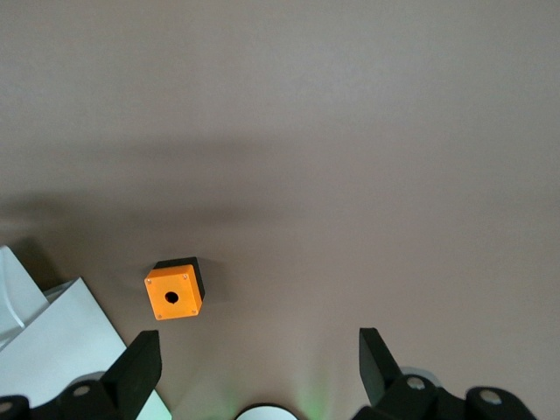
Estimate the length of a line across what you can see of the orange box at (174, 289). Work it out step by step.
True size: about 9.8 cm
Opposite edges: (170, 260), (179, 317)
Size in pixels = sqrt((179 - 170)^2 + (317 - 260)^2) = 58 px
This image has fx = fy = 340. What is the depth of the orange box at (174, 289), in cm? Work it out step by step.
Distance = focal length * true size / size in pixels = 340 * 9.8 / 58 = 57.4 cm
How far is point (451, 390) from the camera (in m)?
0.69
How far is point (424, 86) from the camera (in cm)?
51.1
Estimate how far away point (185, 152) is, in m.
0.54
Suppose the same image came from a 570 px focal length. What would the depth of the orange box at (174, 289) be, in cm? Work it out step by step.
Distance = focal length * true size / size in pixels = 570 * 9.8 / 58 = 96.3 cm
